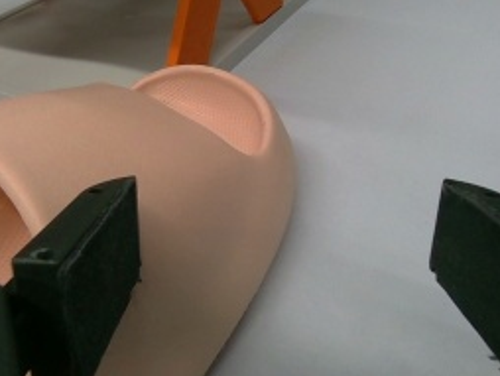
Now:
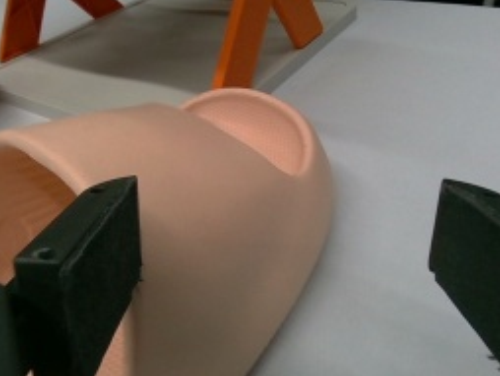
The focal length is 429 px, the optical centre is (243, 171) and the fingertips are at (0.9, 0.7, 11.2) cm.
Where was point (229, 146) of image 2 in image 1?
[180, 127]
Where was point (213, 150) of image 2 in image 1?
[162, 132]
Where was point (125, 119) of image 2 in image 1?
[64, 101]
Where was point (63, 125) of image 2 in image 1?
out of view
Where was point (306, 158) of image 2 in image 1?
[265, 136]
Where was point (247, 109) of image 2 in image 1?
[202, 87]
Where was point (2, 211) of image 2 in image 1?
out of view
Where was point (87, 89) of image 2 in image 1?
[33, 71]
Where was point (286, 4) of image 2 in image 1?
out of view
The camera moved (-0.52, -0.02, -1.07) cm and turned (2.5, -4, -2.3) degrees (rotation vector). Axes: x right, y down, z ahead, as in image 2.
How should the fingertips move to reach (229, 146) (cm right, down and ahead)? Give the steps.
Match in image 1: (180, 127)
Lens distortion: small
Without the rotation = (180, 127) rotated by (-2.5, 4, 2.3) degrees = (212, 144)
Parallax in x = 212 - 229 = -17 px
Pixels from centre = 212 - 243 = -31 px
Depth = (focal length * move right - pixels from centre * move ahead) / parallax = (429 * (-0.52) - (-31) * (-1.07)) / (-17) = (-223.08 - 33.17) / (-17) = -256.25 / (-17) = 15.1 cm
Right of the camera = (x - centre x) * depth / focal length = (229 - 243) * 15.1 / 429 = -0.5 cm
Down from the camera = (y - centre y) * depth / focal length = (146 - 171) * 15.1 / 429 = -0.9 cm
Offset = (right, down, depth) - fingertips = (-0.5, -0.9, 15.1) - (0.9, 0.7, 11.2) = (-1.4, -1.6, 3.9) cm
If I closed now, would that point be between the fingertips? no
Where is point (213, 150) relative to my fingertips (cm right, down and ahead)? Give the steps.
Match in image 1: (162, 132)
Lens distortion: small
Without the rotation = (162, 132) rotated by (-2.5, 4, 2.3) degrees = (194, 149)
Parallax in x = 194 - 213 = -19 px
Pixels from centre = 194 - 243 = -49 px
Depth = (focal length * move right - pixels from centre * move ahead) / parallax = (429 * (-0.52) - (-49) * (-1.07)) / (-19) = (-223.08 - 52.43) / (-19) = -275.51 / (-19) = 14.5 cm
Right of the camera = (x - centre x) * depth / focal length = (213 - 243) * 14.5 / 429 = -1.0 cm
Down from the camera = (y - centre y) * depth / focal length = (150 - 171) * 14.5 / 429 = -0.7 cm
Offset = (right, down, depth) - fingertips = (-1.0, -0.7, 14.5) - (0.9, 0.7, 11.2) = (-1.9, -1.4, 3.3) cm
If I closed now, would that point be between the fingertips? no
